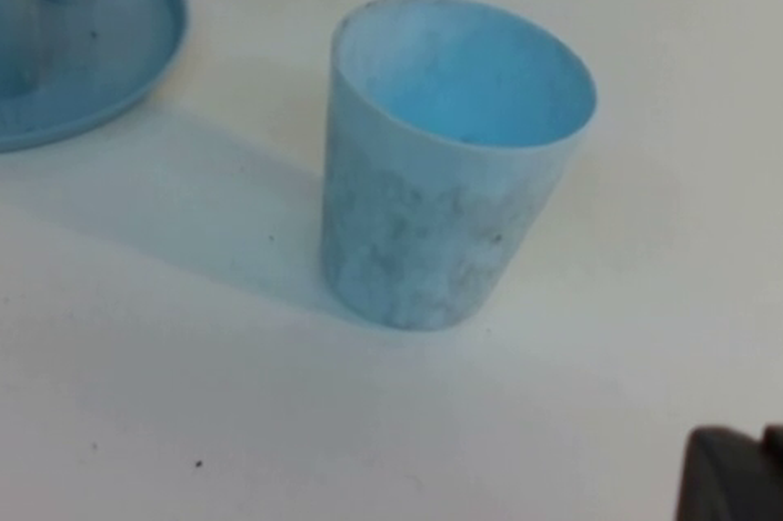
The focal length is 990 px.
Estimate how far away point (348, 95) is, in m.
0.272
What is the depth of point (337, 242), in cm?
31.4
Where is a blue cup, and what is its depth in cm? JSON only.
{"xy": [445, 155], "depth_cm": 26.3}
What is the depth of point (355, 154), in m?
0.280
